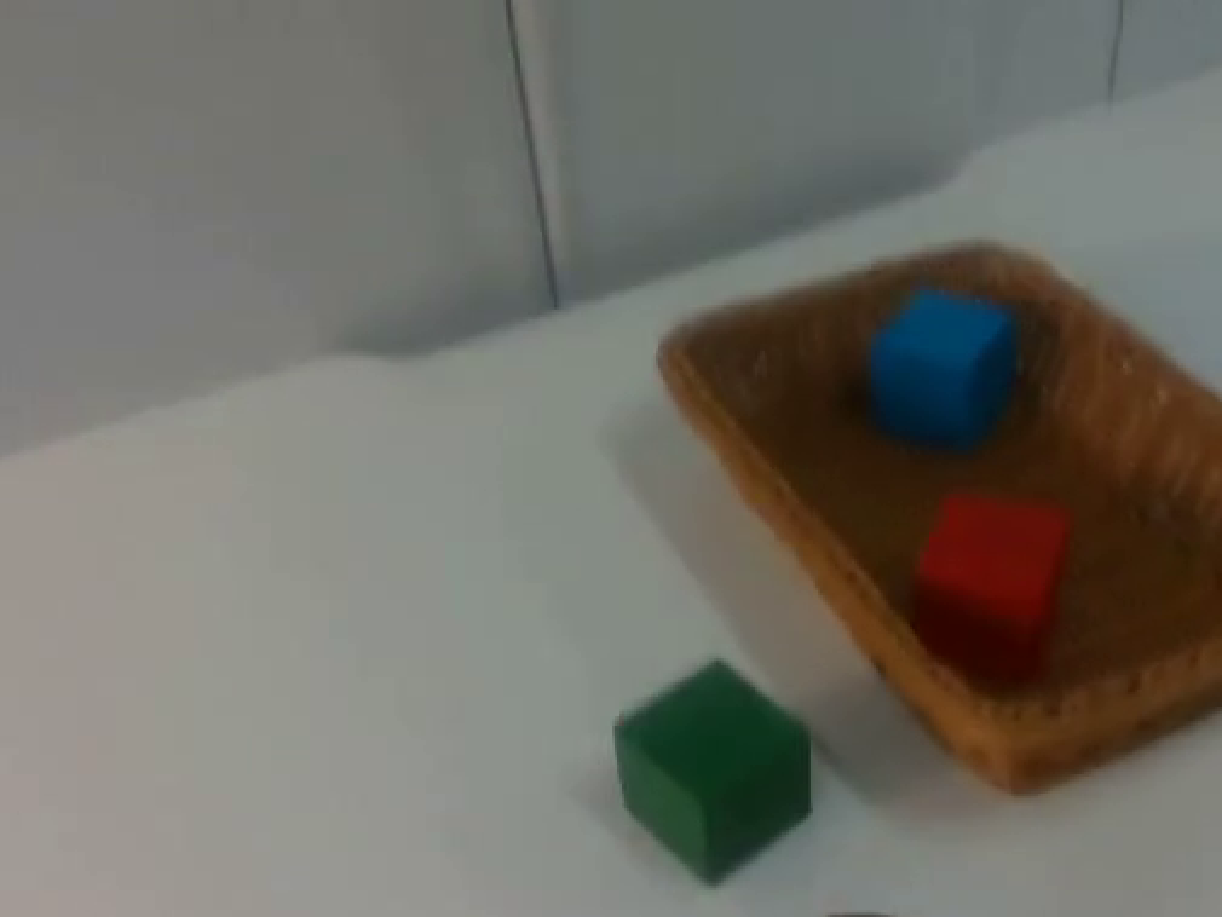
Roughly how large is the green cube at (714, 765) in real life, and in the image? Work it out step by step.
True span: about 6.8 cm
Endpoints: (639, 822), (787, 712)
Span in pixels = sqrt((787 - 639)^2 + (822 - 712)^2) = 184 px
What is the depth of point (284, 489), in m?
0.691
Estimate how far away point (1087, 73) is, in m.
0.954
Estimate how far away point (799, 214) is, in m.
0.891
